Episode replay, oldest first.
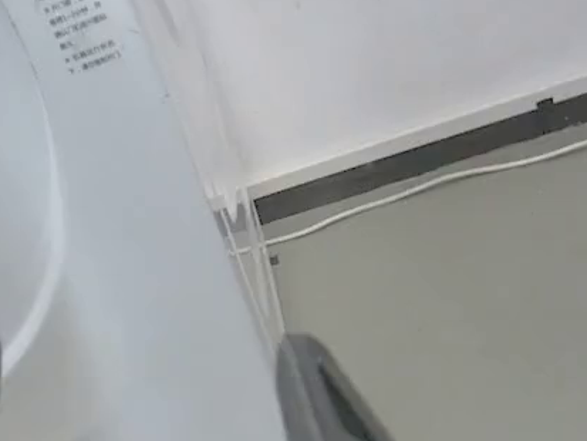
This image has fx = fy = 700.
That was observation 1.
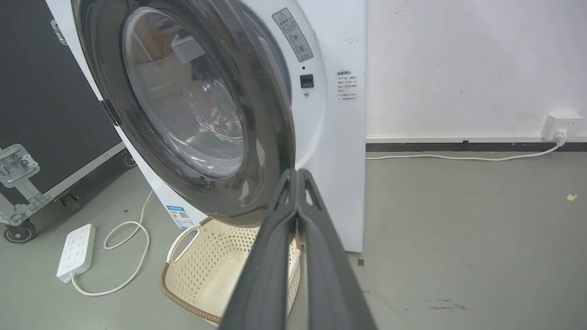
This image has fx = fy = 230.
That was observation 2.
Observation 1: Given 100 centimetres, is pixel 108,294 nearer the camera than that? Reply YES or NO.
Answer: YES.
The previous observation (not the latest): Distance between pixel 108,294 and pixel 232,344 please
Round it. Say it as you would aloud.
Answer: Nine centimetres.
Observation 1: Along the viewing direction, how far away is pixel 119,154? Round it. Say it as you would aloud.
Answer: Forty centimetres.
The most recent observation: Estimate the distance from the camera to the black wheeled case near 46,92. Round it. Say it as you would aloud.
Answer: Eighty-six centimetres.
